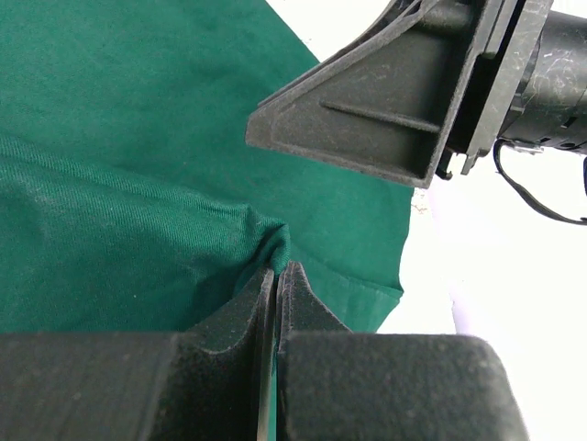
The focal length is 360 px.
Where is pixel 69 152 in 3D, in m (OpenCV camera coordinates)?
(-0.120, -0.038, 0.187)

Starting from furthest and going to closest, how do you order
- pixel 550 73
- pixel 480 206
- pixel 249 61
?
pixel 480 206 > pixel 249 61 > pixel 550 73

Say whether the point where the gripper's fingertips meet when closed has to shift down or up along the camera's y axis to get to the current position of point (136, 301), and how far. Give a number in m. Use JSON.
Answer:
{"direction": "down", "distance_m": 0.025}

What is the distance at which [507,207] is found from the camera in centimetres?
48.9

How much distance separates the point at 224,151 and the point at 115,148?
0.248ft

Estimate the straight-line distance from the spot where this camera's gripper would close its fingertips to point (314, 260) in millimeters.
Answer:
181

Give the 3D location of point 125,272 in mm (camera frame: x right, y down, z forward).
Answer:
(-95, 26, 197)

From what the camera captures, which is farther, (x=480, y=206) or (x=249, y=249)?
(x=480, y=206)

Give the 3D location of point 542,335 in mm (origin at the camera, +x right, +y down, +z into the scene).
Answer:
(375, 168, 543)

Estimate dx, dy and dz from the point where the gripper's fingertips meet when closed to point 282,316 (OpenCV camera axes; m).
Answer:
(0.003, 0.004, -0.059)

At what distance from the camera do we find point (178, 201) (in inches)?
8.31

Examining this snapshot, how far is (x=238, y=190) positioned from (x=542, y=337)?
1.772ft

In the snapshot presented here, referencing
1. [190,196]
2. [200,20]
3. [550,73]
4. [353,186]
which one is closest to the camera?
[550,73]

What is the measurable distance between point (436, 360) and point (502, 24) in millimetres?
136

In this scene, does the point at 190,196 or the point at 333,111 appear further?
the point at 190,196

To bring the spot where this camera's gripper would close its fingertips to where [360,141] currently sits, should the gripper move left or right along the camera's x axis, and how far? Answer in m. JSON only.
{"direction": "right", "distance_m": 0.034}

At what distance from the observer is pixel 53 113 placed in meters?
0.18

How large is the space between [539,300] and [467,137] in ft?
1.62

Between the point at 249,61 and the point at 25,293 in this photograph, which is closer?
the point at 25,293

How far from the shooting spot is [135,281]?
202 millimetres

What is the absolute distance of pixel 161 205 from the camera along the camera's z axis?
20.3 cm

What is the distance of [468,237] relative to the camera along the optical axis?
1.781ft

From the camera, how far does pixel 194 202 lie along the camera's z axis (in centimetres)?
21.6

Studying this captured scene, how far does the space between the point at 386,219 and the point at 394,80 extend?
0.965 feet

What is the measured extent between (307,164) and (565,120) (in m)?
0.20

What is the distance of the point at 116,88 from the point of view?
0.21 m

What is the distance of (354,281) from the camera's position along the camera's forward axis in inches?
14.24
